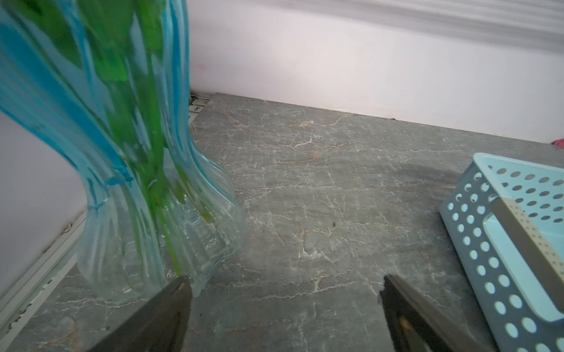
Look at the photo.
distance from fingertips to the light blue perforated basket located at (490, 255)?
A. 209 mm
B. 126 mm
A.
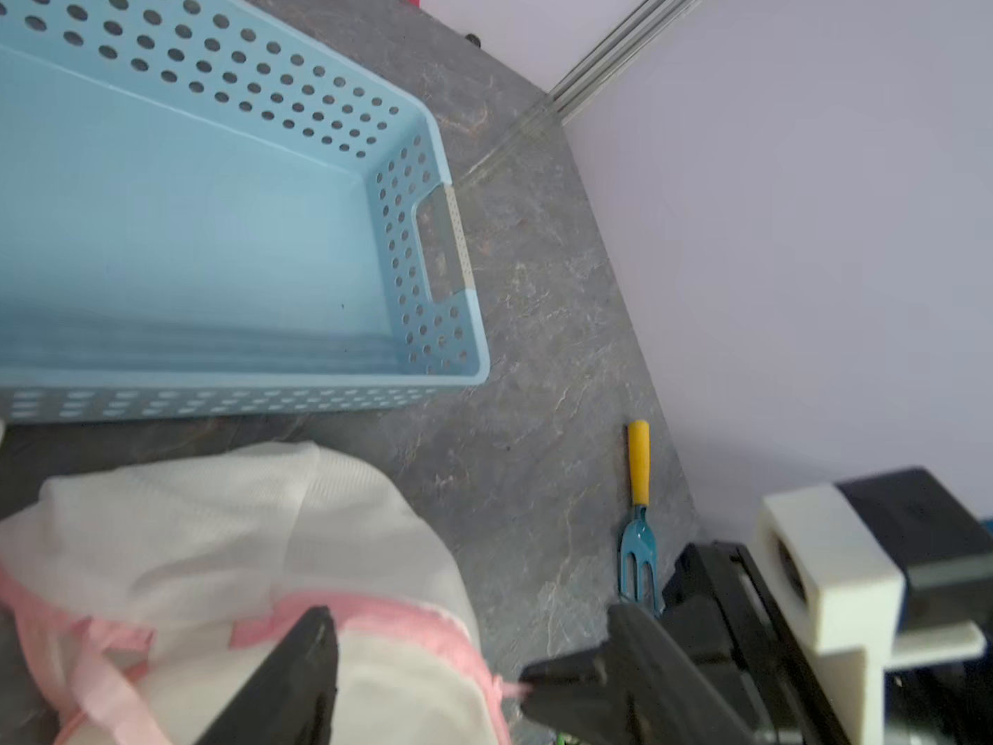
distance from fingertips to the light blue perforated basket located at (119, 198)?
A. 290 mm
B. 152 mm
A.
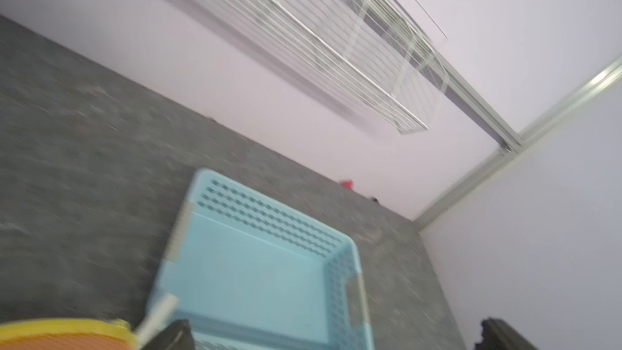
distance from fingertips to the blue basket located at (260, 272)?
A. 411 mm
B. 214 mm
A.
